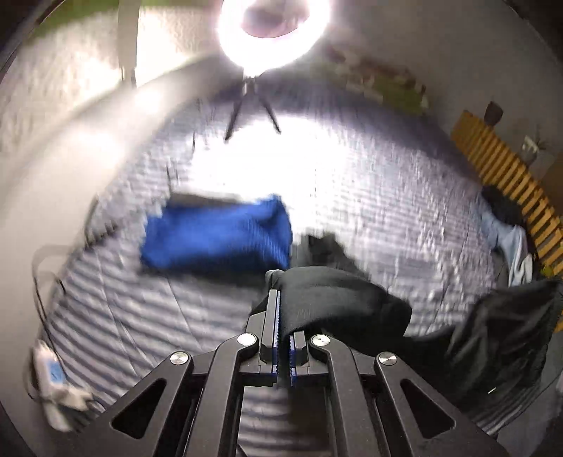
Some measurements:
Q: Point to the striped bedcover, then give the depth in inches.
A: (387, 197), 16 in
